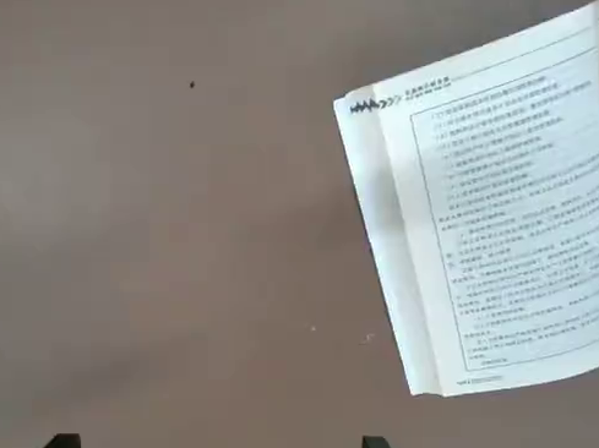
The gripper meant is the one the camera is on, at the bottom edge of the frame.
To bring the fingertips to the book, the gripper must move 0.157 m right, 0.114 m up and 0.155 m forward.
